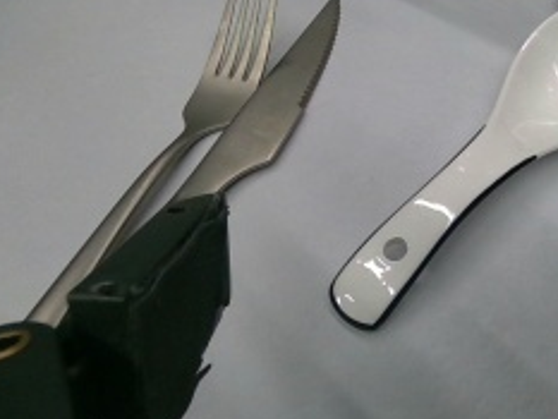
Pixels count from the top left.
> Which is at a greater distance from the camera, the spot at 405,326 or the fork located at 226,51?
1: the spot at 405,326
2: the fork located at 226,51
2
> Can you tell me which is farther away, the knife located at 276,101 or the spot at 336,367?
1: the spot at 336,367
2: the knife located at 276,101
2
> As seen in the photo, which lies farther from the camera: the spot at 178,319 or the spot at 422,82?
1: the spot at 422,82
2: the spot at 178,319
1
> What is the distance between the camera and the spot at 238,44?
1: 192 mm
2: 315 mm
1
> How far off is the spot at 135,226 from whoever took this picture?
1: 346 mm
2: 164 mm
2
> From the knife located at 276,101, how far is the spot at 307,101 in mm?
11 mm
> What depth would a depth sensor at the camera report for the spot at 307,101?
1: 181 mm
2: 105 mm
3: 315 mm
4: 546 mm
1
